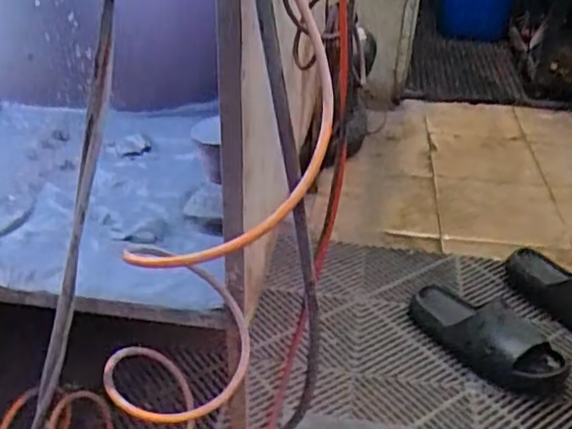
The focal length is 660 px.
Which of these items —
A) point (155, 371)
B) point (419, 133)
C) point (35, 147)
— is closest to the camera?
point (155, 371)

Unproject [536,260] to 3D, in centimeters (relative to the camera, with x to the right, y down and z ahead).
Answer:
(48.8, 9.0, 128.3)

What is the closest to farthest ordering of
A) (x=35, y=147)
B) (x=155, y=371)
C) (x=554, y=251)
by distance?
(x=155, y=371), (x=35, y=147), (x=554, y=251)

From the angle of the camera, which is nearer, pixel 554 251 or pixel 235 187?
pixel 235 187

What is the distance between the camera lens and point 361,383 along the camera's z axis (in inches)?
42.87

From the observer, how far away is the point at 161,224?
869 mm

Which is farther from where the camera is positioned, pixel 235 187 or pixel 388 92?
pixel 388 92

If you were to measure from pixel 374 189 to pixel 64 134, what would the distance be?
79.1cm

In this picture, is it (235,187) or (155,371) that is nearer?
(235,187)

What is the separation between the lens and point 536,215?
1.523 meters

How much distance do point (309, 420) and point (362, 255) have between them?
43.5cm

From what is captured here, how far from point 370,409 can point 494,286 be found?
39.1 centimetres

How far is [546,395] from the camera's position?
3.433ft

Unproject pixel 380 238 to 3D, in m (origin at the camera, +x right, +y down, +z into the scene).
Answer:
(0.212, 0.054, 1.477)

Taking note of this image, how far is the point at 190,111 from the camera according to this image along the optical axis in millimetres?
1238

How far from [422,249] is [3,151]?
0.840 m

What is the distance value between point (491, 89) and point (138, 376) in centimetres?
174.0

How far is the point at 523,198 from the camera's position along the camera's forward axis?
157.2cm

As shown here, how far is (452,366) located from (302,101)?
511mm

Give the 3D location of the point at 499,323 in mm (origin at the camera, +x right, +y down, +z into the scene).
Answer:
(361, 183, 1110)

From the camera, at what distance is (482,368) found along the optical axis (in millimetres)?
1090

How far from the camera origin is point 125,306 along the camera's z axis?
746 mm

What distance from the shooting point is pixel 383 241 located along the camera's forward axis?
4.770 feet
